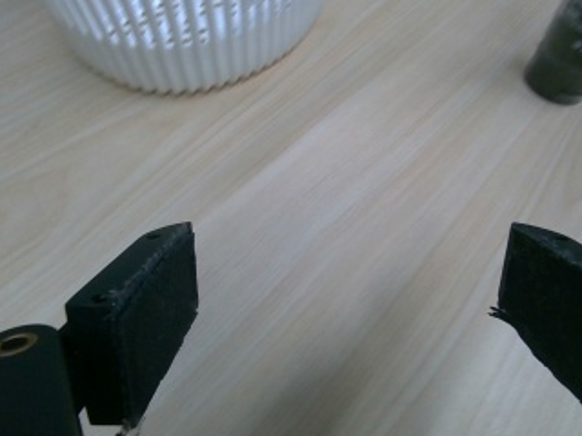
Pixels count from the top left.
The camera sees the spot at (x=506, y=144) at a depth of 19.7 cm.
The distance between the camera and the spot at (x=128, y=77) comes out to 19.7 cm.
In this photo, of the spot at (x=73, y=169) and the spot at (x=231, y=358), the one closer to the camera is the spot at (x=231, y=358).
